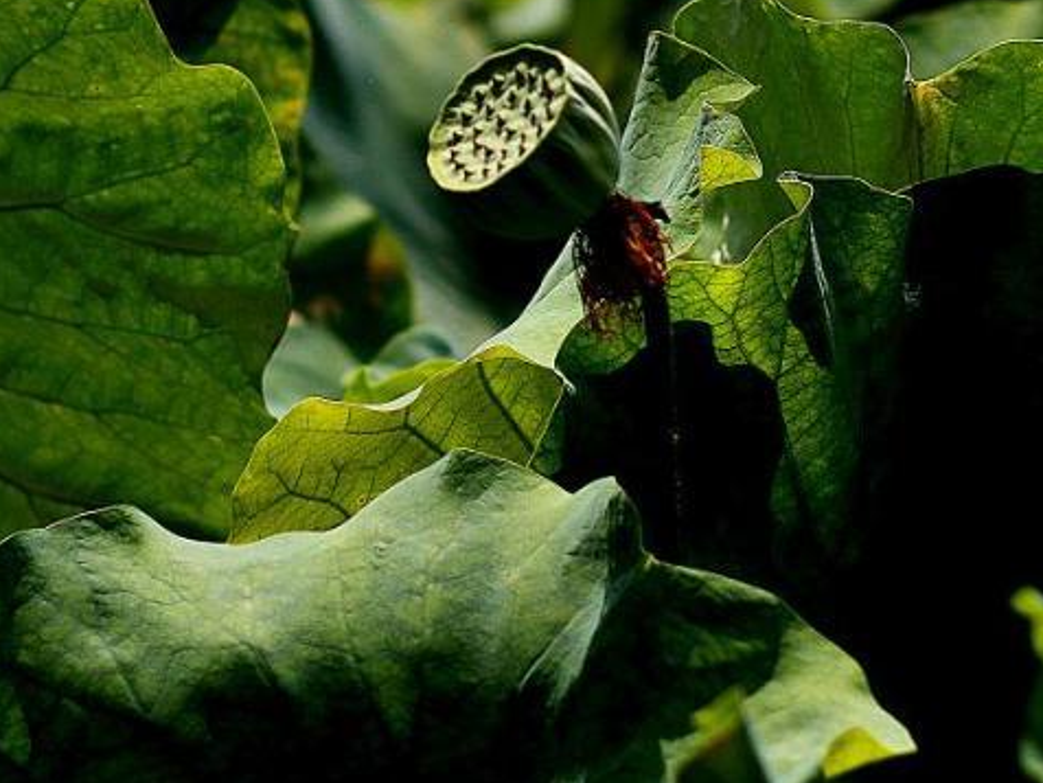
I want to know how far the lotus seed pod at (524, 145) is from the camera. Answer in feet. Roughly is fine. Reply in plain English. It's roughly 5 feet from the lens.
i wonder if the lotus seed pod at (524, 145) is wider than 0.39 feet No.
